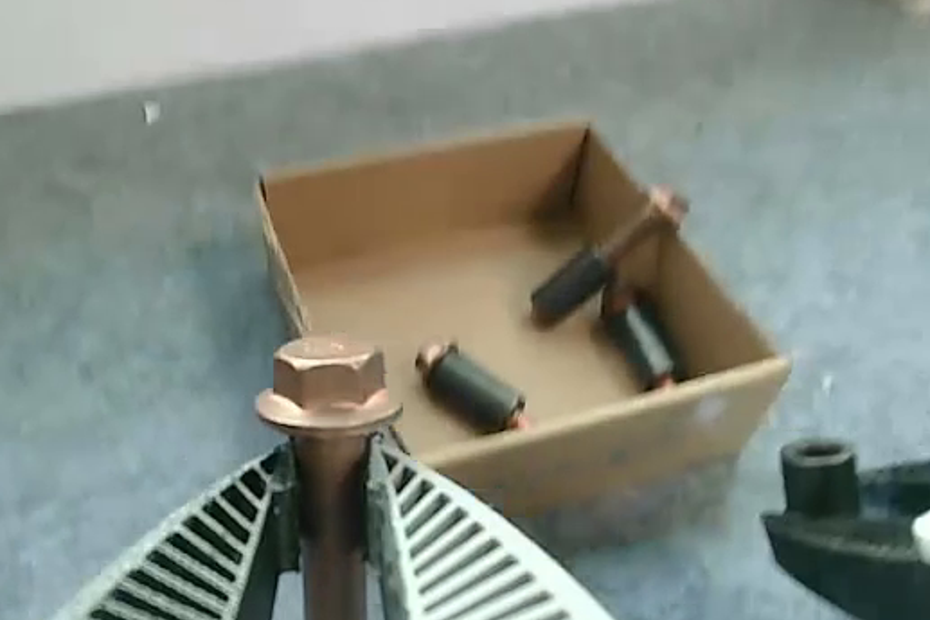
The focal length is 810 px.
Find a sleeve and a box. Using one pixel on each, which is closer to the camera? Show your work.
Sleeve: at (819, 469), depth ~ 20.6 cm
Box: at (630, 426), depth ~ 25.2 cm
Depths: 20.6 < 25.2
Closer: sleeve
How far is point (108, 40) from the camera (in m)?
0.433
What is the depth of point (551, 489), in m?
0.268
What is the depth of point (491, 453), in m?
0.241
